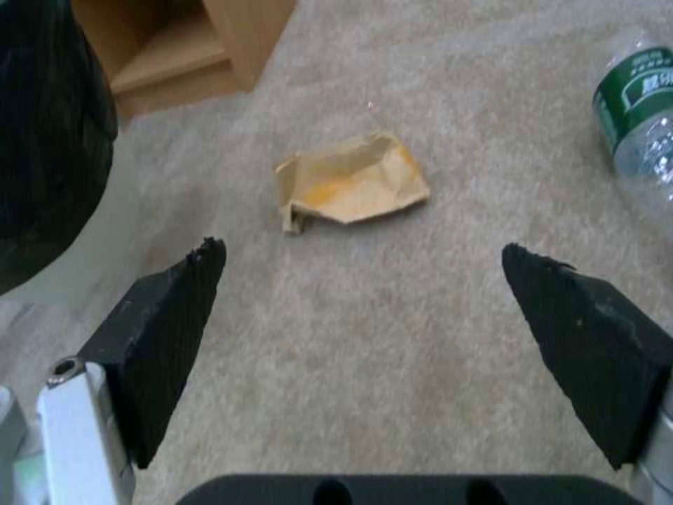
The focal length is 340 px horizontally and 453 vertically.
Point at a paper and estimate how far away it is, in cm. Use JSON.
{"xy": [350, 183], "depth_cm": 37.7}
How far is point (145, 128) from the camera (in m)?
0.78
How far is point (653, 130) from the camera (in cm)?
26.0
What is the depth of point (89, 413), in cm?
6.3
